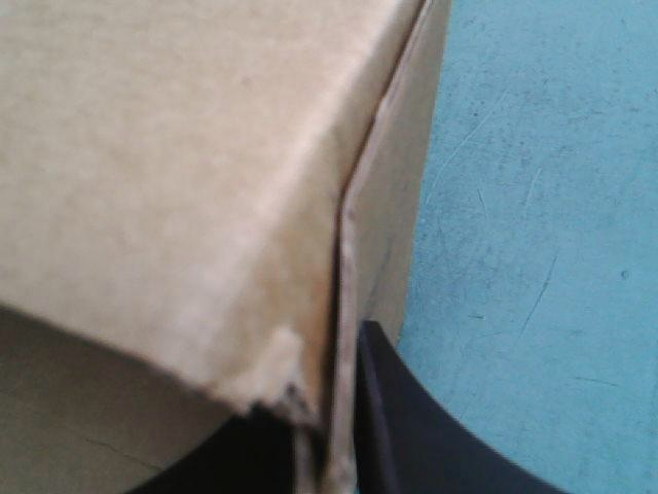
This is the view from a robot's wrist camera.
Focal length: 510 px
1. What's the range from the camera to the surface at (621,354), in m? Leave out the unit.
0.231
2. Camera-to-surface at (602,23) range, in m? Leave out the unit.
0.319
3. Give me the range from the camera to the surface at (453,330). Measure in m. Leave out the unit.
0.242
